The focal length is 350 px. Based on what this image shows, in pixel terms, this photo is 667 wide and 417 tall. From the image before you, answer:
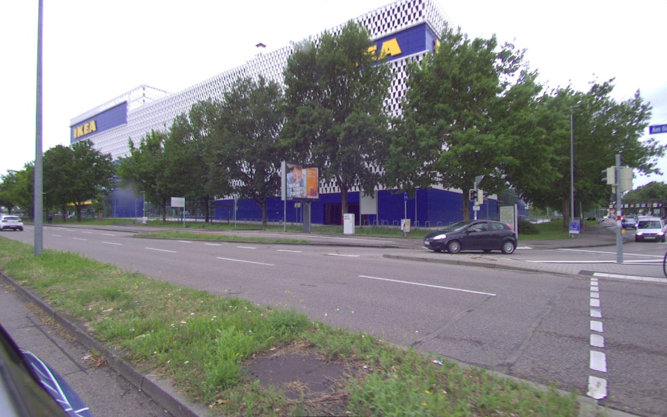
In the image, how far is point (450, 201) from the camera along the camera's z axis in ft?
161

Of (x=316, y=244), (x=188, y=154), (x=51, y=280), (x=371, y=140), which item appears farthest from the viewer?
(x=188, y=154)

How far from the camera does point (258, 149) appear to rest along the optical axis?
36.0m

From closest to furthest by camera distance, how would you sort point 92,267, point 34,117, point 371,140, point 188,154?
point 92,267 < point 34,117 < point 371,140 < point 188,154

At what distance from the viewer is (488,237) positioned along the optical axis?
14.6 meters

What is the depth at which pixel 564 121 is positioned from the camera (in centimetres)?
2231

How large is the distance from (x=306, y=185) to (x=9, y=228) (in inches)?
1107

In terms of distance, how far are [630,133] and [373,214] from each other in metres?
23.1

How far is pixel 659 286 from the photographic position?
269 inches

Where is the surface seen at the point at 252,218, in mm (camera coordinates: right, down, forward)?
(-13324, 1917, 60501)

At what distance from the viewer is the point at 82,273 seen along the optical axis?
7.38 metres

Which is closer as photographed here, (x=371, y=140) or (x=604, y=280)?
(x=604, y=280)

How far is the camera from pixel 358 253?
13.6 metres

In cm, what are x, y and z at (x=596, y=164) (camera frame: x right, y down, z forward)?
(2560, -402, 3308)

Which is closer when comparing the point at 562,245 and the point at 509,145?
the point at 562,245

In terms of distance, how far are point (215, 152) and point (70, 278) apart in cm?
3415

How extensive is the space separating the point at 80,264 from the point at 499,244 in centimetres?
1484

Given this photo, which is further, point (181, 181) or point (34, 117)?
point (181, 181)

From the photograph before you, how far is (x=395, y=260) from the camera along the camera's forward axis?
1097 centimetres

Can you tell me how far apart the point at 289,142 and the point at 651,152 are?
3213cm

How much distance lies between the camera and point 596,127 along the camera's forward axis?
93.8 feet

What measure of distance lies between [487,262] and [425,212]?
1304 inches

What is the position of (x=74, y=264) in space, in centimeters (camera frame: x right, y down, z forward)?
(-639, 139, 872)
